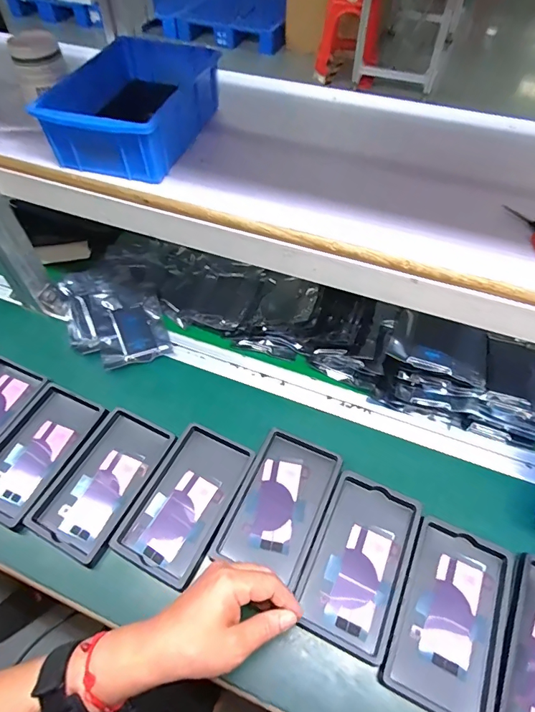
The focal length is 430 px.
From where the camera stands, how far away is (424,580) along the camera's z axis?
0.431 metres

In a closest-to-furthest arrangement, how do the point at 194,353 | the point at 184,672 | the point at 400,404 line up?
the point at 184,672 → the point at 400,404 → the point at 194,353

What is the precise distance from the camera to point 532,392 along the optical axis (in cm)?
50.1

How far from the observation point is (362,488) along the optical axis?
0.480m

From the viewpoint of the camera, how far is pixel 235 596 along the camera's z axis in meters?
0.335

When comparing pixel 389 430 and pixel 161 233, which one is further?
pixel 389 430

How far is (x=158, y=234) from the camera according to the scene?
1.574ft

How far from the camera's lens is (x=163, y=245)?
28.58 inches

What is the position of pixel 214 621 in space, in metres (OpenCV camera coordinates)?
(-0.040, 0.201, 0.325)

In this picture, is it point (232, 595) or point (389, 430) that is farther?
point (389, 430)

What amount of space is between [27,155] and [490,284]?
0.558m

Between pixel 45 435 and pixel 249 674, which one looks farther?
pixel 45 435

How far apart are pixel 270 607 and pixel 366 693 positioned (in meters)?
0.127

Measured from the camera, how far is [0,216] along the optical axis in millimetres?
540

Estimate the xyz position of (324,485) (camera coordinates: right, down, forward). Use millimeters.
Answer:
(64, 145, 484)

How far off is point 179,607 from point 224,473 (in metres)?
0.168

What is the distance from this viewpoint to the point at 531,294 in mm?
361

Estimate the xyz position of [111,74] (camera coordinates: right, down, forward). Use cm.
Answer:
(-17.9, -32.4, 49.5)

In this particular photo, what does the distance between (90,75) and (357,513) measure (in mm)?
562

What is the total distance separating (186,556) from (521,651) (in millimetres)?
322

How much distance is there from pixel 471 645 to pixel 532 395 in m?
0.273

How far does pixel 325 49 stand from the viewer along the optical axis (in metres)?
2.323

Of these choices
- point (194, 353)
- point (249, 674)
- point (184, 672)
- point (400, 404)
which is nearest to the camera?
point (184, 672)
